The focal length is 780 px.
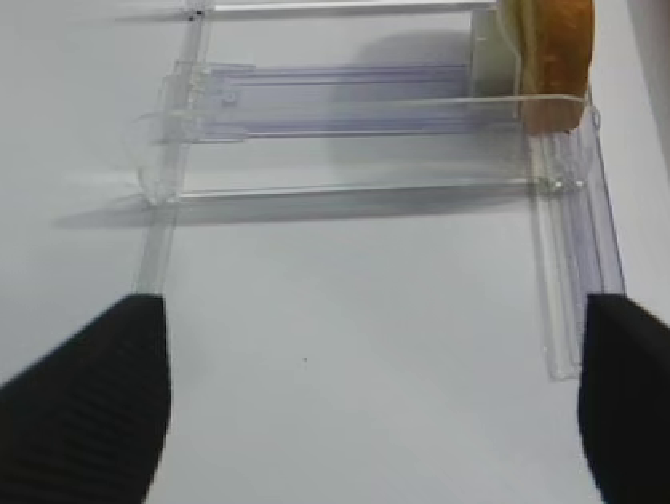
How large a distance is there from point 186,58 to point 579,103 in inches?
8.30

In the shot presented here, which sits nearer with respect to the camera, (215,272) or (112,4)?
(215,272)

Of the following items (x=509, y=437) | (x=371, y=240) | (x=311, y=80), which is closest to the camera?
(x=509, y=437)

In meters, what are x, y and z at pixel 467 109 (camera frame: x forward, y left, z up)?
(0.376, -0.065, 0.069)

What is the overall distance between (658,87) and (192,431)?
0.888 feet

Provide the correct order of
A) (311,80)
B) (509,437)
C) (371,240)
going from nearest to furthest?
1. (509,437)
2. (371,240)
3. (311,80)

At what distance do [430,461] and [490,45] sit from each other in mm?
178

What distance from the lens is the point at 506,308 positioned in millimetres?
332

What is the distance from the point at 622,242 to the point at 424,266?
0.290 feet

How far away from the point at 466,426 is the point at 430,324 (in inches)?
1.72

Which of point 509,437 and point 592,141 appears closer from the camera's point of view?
point 509,437

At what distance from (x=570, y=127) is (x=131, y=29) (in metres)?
0.243

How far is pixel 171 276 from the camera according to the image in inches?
14.02

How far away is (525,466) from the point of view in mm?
302

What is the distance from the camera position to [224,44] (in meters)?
0.416

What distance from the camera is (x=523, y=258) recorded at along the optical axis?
13.46 inches

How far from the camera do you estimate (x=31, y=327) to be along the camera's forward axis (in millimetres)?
352

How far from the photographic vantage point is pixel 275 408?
0.323m

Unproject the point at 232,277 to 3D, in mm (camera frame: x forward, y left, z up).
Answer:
(352, 45, -11)

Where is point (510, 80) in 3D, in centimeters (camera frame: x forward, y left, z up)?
(34.6, -8.0, 7.7)

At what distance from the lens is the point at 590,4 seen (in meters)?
0.281

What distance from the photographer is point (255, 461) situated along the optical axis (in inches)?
12.37

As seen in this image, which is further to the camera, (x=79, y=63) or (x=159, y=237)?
(x=79, y=63)
